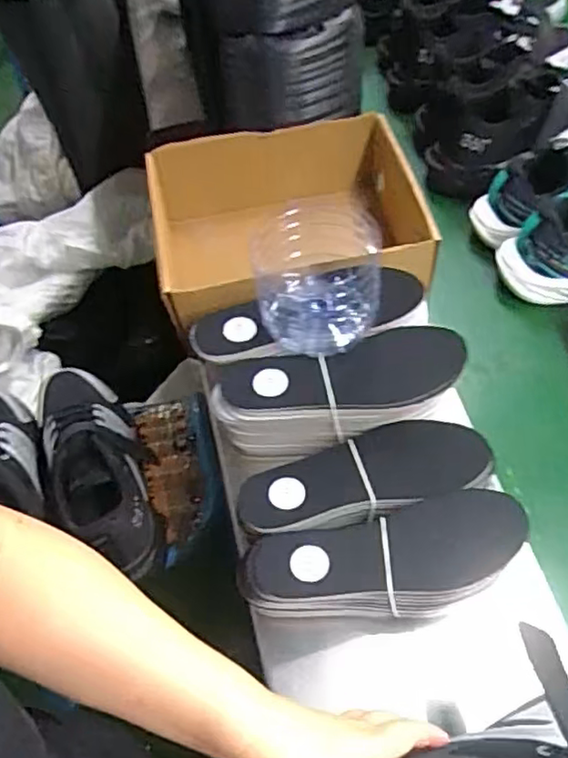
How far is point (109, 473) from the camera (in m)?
0.638
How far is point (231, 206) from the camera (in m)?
0.641
